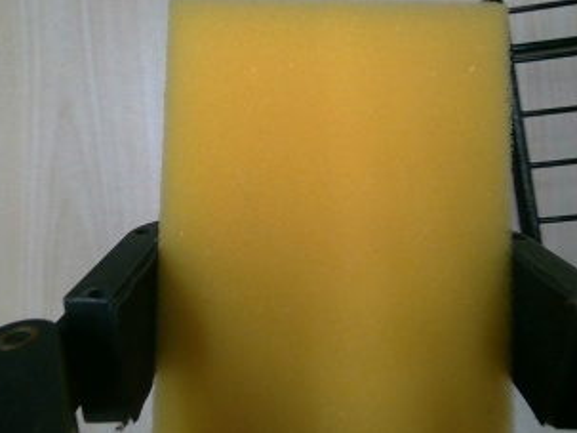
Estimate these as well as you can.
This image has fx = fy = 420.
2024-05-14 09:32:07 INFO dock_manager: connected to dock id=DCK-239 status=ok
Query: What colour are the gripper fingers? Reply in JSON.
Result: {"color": "black"}
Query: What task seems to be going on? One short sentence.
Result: A gripper is grasping a yellow sponge-like block.
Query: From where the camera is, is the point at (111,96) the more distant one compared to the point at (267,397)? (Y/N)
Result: Y
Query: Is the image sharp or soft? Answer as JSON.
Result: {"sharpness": "soft"}
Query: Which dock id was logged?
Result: DCK-239
